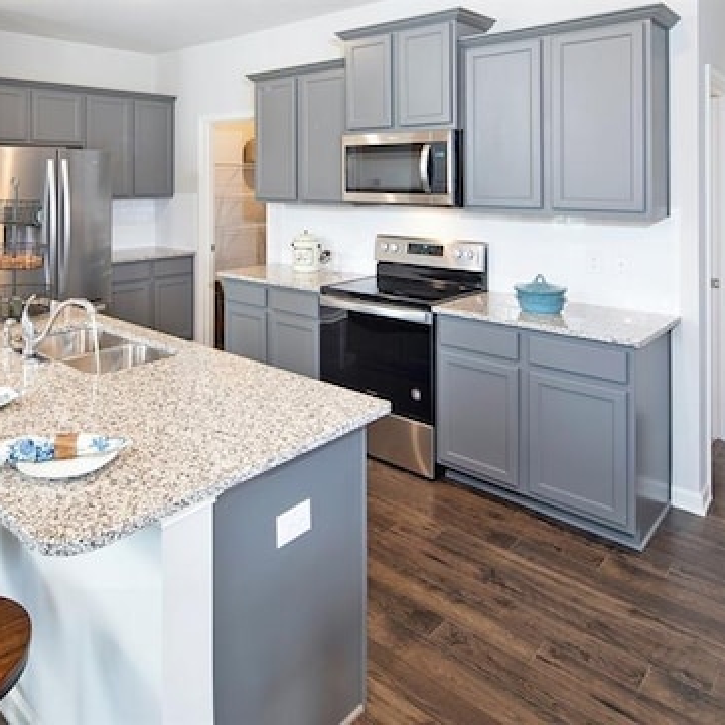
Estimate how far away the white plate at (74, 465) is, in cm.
151.0
